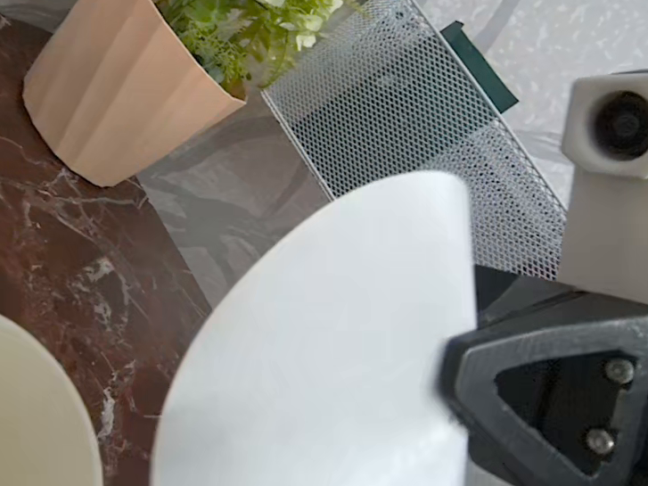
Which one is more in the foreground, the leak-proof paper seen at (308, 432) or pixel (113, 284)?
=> The leak-proof paper seen at (308, 432).
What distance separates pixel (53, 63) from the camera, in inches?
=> 22.4 inches.
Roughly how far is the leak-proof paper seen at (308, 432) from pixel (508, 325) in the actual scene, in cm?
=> 7.5 centimetres.
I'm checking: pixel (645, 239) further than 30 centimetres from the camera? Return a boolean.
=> False
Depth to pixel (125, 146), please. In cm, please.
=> 59.3 centimetres.
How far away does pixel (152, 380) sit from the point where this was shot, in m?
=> 0.545 metres.
